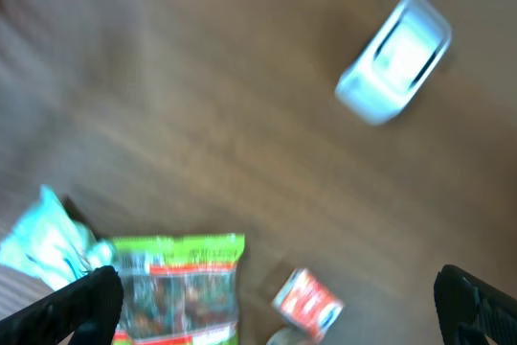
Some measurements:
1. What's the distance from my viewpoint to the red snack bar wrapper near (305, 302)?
Roughly 36.6 cm from the viewpoint.
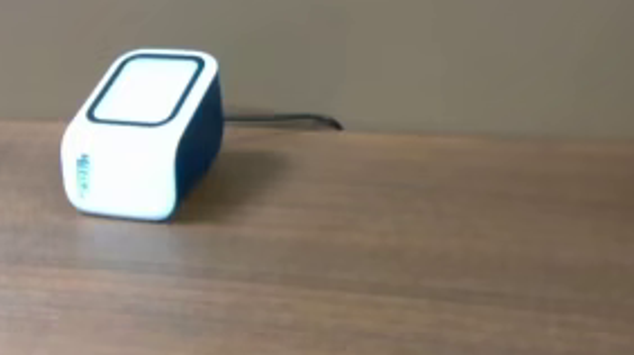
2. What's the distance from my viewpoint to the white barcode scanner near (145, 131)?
Roughly 50.1 cm from the viewpoint.
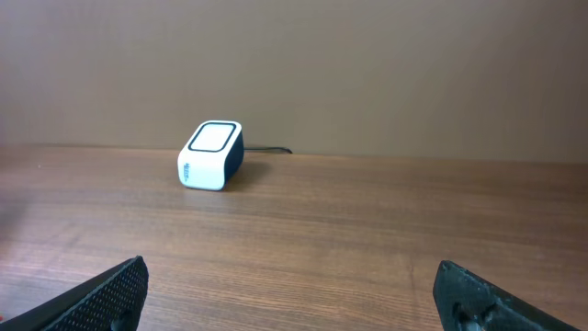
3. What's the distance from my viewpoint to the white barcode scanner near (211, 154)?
Roughly 50.0 cm from the viewpoint.
